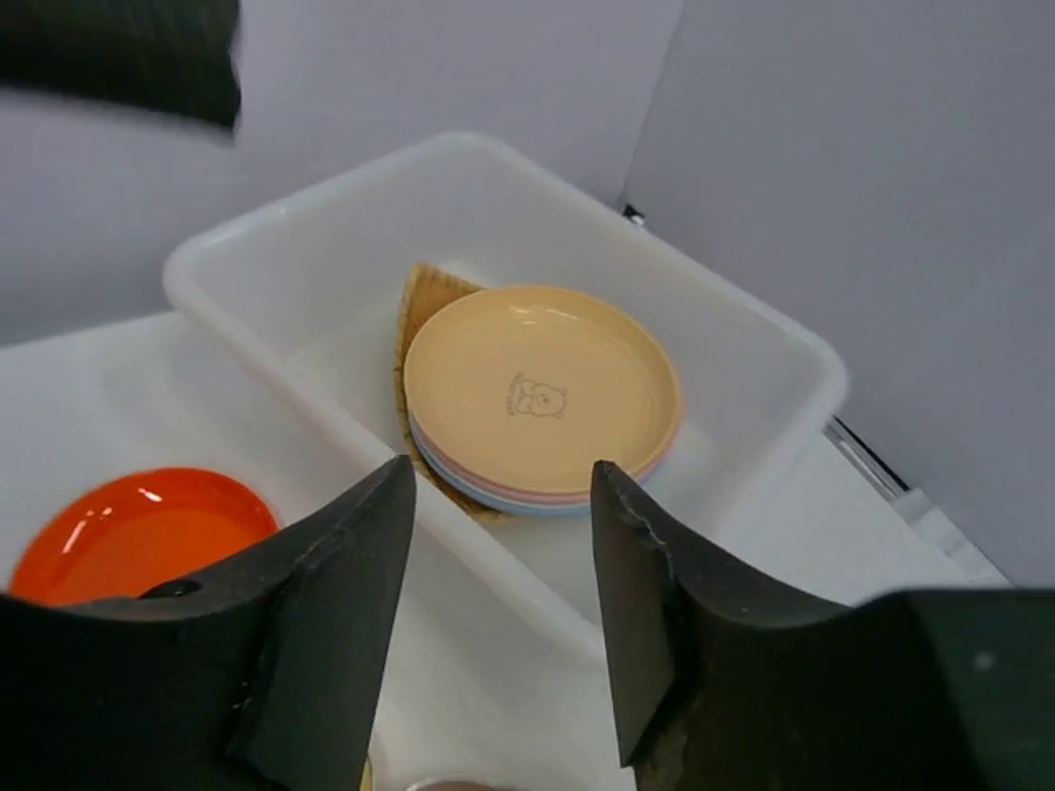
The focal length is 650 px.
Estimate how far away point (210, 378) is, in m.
0.51
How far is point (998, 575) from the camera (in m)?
0.54
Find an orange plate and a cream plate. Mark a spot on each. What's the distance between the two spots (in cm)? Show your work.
Orange plate: pixel (140, 531), depth ≈ 41.6 cm
Cream plate: pixel (533, 383), depth ≈ 48.7 cm
Difference in the image plane ≈ 27.4 cm
Depth difference = 48.7 - 41.6 = 7.1 cm
Distance = √(difference in the image plane² + depth difference²) = √(27.4² + 7.1²) = 28.3 cm
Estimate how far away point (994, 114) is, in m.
0.45
